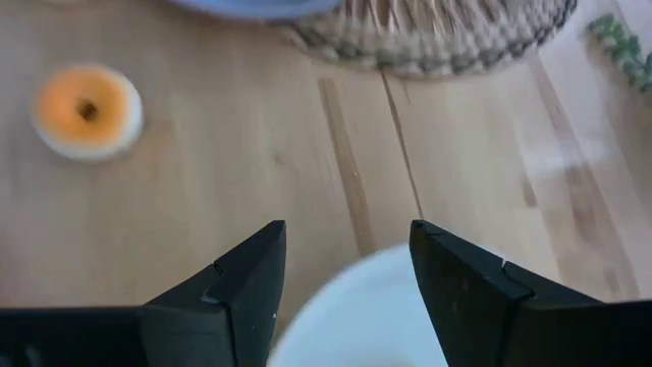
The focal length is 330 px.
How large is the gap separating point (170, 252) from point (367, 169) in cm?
12.1

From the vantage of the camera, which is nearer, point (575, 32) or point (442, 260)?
point (442, 260)

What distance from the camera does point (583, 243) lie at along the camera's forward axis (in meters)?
0.229

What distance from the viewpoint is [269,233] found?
92 mm

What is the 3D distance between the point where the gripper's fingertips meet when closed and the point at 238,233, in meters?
0.094

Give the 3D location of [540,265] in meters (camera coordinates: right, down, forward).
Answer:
(0.144, 0.056, 0.219)

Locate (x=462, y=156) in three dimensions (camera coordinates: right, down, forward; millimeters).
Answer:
(92, -17, 221)

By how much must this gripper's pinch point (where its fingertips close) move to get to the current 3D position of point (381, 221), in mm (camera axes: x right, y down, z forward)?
(24, 6, 92)

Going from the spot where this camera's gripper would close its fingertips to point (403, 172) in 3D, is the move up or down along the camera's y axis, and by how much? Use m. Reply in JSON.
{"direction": "up", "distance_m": 0.024}

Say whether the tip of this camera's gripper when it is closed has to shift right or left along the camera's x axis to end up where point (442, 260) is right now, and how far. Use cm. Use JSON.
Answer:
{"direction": "right", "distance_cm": 1.9}

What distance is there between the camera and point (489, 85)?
0.235m

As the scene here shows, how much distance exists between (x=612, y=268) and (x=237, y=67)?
0.949 ft

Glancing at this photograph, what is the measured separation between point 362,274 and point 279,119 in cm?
10.1

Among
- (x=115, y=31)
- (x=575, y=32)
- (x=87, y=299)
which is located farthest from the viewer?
(x=575, y=32)

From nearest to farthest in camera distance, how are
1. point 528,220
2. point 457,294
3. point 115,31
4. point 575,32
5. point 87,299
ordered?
point 457,294 < point 87,299 < point 115,31 < point 528,220 < point 575,32

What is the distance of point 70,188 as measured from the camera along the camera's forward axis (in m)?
0.169

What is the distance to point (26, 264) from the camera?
6.29 inches

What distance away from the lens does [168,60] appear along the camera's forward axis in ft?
0.627

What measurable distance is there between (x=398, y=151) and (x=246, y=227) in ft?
0.346

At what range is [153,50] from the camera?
19.0 cm

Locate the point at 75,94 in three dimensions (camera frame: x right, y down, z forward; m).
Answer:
(-0.124, -0.044, 0.163)

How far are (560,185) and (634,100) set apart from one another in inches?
4.26

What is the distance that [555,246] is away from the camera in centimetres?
22.4

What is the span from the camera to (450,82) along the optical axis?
229mm

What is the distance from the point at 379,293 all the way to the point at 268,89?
5.37 inches

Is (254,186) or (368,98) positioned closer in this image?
(254,186)

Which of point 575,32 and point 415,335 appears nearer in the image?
point 415,335
